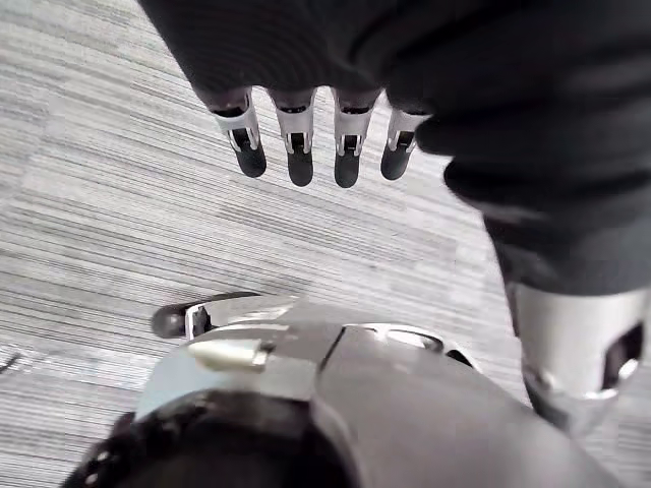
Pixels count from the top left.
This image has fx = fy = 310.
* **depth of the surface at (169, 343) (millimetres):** 545
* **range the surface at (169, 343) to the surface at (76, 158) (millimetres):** 360
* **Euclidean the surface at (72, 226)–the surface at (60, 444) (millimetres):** 359
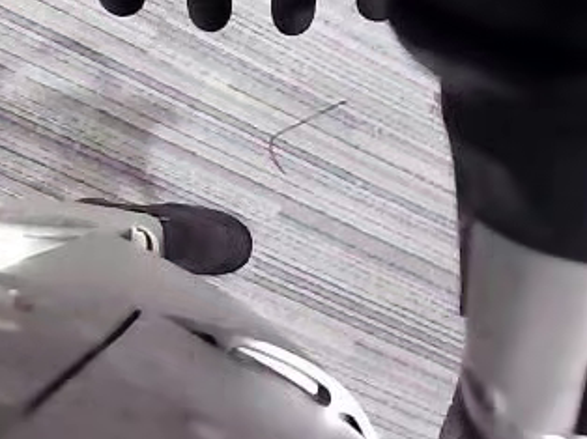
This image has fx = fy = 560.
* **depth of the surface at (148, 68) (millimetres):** 545
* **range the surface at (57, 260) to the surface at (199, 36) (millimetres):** 399
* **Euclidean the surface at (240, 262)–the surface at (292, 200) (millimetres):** 82
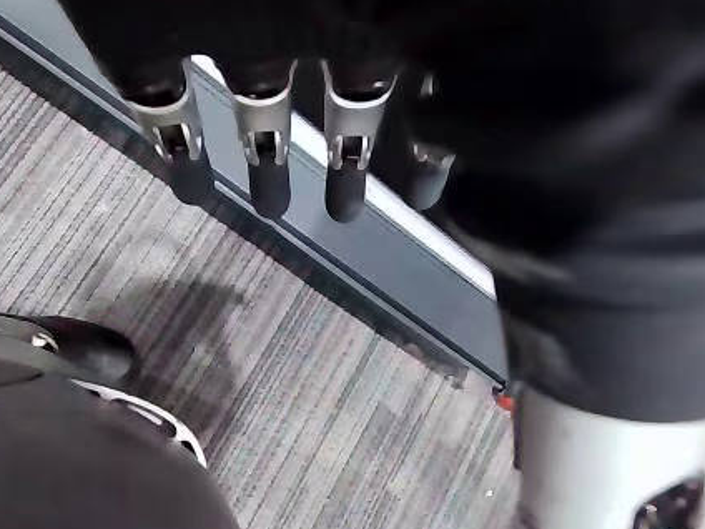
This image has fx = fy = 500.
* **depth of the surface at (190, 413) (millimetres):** 543
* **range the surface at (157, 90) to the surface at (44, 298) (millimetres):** 483
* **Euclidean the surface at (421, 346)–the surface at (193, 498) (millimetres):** 544
